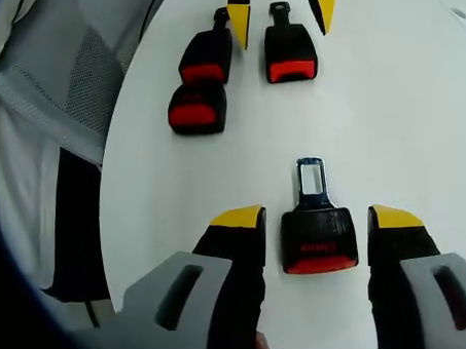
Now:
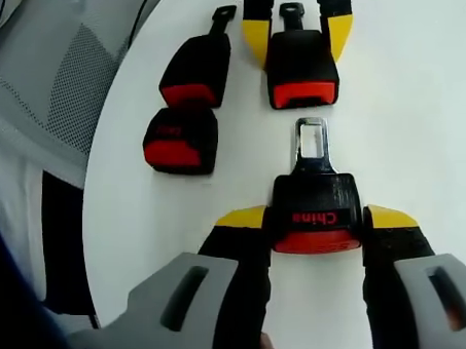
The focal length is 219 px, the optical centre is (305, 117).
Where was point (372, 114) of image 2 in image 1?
[348, 86]
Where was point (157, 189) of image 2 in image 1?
[178, 154]
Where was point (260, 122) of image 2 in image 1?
[259, 95]
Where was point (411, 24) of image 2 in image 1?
[383, 16]
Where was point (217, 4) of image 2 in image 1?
[216, 6]
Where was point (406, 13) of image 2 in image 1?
[379, 8]
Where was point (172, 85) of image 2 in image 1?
[189, 66]
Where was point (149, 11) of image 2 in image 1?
[152, 12]
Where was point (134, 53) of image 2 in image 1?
[143, 48]
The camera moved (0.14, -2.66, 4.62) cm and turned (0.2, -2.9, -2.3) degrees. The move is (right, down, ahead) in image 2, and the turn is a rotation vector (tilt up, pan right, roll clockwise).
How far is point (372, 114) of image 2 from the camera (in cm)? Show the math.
Match in image 1: (348, 86)
Lens distortion: small
With the camera's turn undone = (348, 86) rotated by (-0.2, 2.9, 2.3) degrees = (361, 88)
Parallax in y = 88 − 114 = -26 px
Pixels from centre = 88 − 117 = -29 px
Depth = (focal length × move down − pixels from centre × move ahead) ÷ parallax = (219 × (-2.66) − (-29) × 4.62) ÷ (-26) = (-582.54 − (-133.98)) ÷ (-26) = -448.56 ÷ (-26) = 17.3 cm
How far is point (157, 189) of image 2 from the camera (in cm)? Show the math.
Match in image 1: (178, 154)
Lens distortion: too large to triangulate
Depth by eye ≈ 13.2 cm
